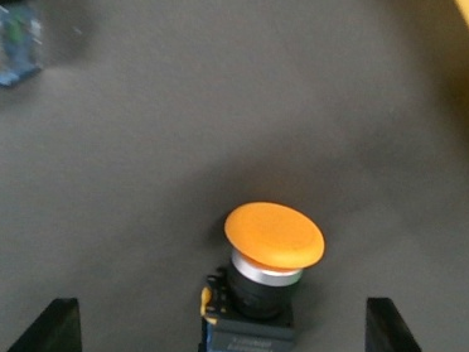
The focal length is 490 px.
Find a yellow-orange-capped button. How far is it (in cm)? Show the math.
Pixel: (274, 235)
Opposite edges: (226, 220), (323, 252)
Size in the image = sqrt((323 - 226)**2 + (252 - 220)**2) = 102 px
Real size ~ 3.9 cm
Distance from the camera = focal length * real size / size in the image = 490 * 3.9 / 102 = 18.7 cm
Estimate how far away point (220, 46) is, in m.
0.183
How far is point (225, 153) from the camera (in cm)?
19.7
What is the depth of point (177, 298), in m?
0.217
